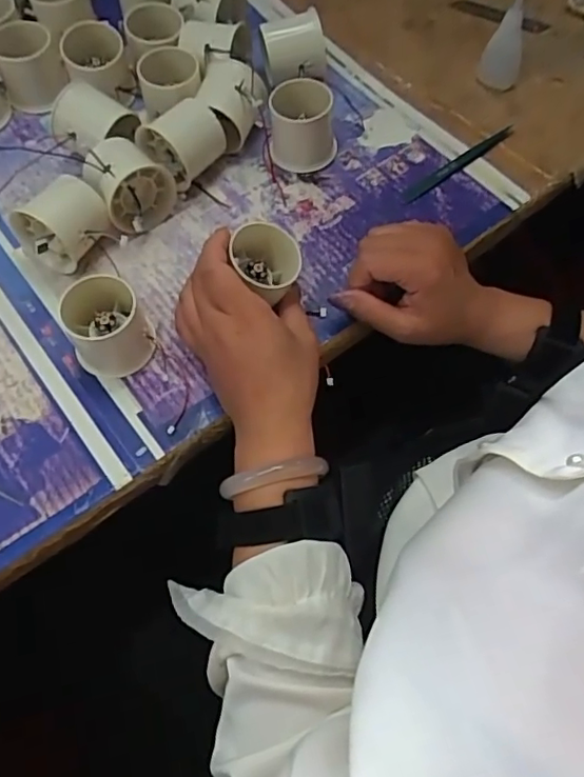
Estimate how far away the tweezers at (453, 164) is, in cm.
51.6
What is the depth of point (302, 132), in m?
0.48
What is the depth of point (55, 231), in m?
0.43
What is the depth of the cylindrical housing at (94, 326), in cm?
42.0
